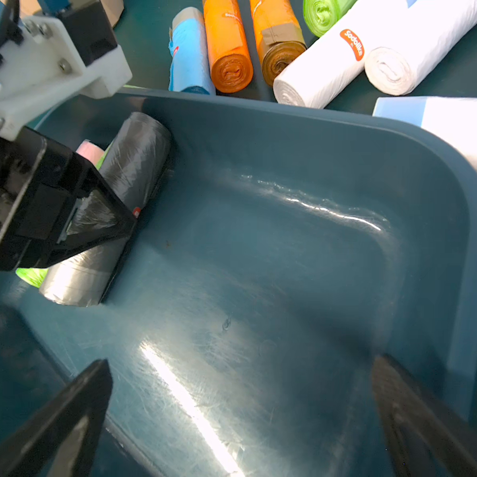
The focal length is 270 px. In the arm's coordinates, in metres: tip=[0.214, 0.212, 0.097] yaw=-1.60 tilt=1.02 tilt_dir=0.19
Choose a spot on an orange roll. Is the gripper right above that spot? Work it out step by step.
Orange roll: pixel (227, 40)
Going straight down, the gripper lands at: (285, 385)
Error right in the picture ≈ -0.028 m
Error up in the picture ≈ 0.294 m
Picture right, in the arm's axes = (cos(yaw), sin(yaw)) = (cos(-1.60), sin(-1.60)) = (-0.029, -1.000)
Picture up, in the arm's axes = (-sin(yaw), cos(yaw)) = (1.000, -0.029)
Move = error right * picture right + error up * picture up = -0.028 * (-0.029, -1.000) + 0.294 * (1.000, -0.029) = (0.295, 0.019) m
Goal = tip + move = (0.214, 0.212) + (0.295, 0.019) = (0.509, 0.231) m
Length of the move = sqrt(0.295^2 + 0.019^2) = 0.296 m
Lined up (within 0.02 m)? 0.296 >= 0.02, so no
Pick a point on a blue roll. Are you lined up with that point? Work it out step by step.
Blue roll: pixel (190, 66)
Going straight down, the gripper lands at: (285, 385)
Error right in the picture ≈ -0.071 m
Error up in the picture ≈ 0.280 m
Picture right, in the arm's axes = (cos(yaw), sin(yaw)) = (cos(-1.60), sin(-1.60)) = (-0.029, -1.000)
Picture up, in the arm's axes = (-sin(yaw), cos(yaw)) = (1.000, -0.029)
Move = error right * picture right + error up * picture up = -0.071 * (-0.029, -1.000) + 0.280 * (1.000, -0.029) = (0.282, 0.063) m
Goal = tip + move = (0.214, 0.212) + (0.282, 0.063) = (0.496, 0.275) m
Length of the move = sqrt(0.282^2 + 0.063^2) = 0.289 m
Lined up (within 0.02 m)? 0.289 >= 0.02, so no
